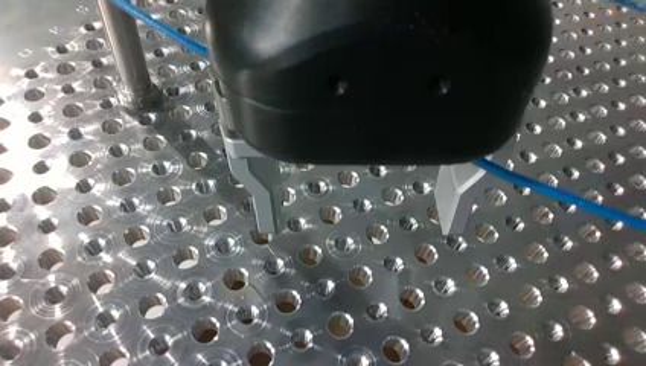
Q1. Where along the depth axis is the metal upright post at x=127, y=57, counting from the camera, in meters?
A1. 0.185 m

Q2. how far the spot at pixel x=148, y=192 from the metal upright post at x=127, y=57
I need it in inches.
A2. 2.2 in

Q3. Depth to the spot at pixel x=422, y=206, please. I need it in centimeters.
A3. 19.1 cm

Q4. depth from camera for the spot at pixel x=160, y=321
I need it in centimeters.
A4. 15.3 cm

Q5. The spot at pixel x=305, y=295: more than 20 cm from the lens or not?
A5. No

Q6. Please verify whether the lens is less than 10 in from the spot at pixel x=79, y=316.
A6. Yes

